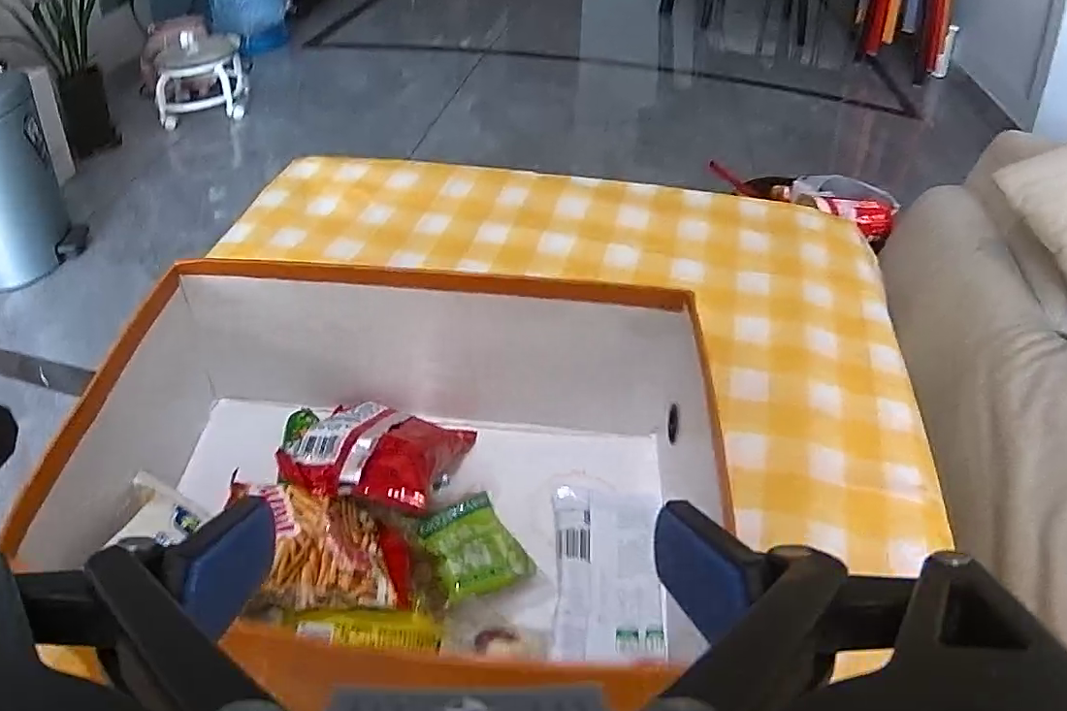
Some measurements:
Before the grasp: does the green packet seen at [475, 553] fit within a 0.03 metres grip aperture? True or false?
False.
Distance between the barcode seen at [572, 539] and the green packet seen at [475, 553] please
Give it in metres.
Taking depth into account, the barcode seen at [572, 539] and the green packet seen at [475, 553] are 0.064 metres apart.
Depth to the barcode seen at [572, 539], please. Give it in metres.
The barcode seen at [572, 539] has a depth from the camera of 0.384 metres.
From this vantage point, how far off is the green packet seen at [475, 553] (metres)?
Measured from the camera, the green packet seen at [475, 553] is 0.349 metres away.
